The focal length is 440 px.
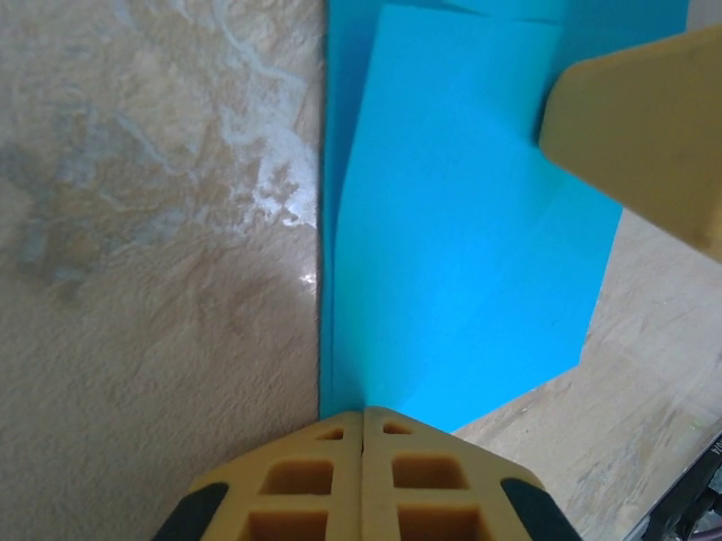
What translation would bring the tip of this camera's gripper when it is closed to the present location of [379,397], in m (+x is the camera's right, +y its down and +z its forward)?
(0.004, -0.006, 0.001)

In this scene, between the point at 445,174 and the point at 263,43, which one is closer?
the point at 263,43

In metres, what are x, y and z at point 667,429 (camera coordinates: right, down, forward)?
(0.180, 0.094, 0.251)

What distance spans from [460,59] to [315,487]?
7.6 cm

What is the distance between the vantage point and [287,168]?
0.209 ft

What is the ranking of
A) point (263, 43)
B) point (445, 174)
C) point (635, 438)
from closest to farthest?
point (263, 43)
point (445, 174)
point (635, 438)

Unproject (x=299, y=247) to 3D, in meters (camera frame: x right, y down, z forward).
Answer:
(-0.009, -0.003, 0.070)

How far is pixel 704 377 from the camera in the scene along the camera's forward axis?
253mm

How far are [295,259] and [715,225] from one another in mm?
64

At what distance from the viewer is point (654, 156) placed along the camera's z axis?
0.071m

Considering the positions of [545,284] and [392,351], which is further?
[545,284]

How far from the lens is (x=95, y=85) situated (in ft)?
0.156

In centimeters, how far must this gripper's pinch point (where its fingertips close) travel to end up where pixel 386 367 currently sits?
1.4

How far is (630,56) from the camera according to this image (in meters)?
0.072

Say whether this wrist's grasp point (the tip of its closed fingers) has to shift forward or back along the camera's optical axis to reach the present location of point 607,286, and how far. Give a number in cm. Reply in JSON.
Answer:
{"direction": "forward", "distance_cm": 4.3}

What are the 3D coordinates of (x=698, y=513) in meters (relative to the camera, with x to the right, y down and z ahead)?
(0.271, 0.194, 0.345)

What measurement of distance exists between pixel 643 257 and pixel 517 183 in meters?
0.080

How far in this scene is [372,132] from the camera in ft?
0.226

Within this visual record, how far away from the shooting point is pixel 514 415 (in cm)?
13.4

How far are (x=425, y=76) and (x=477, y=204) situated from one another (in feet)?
0.096

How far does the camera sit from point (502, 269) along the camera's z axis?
0.336 feet

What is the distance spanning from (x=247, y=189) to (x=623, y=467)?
0.836ft

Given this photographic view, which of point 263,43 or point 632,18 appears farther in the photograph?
point 632,18

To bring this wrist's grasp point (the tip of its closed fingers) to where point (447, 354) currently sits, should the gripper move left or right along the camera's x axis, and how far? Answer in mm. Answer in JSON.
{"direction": "right", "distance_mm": 20}

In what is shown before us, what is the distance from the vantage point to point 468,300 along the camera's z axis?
0.326ft

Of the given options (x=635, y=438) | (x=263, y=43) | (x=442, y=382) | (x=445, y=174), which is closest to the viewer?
(x=263, y=43)

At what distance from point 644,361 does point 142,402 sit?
0.640 feet
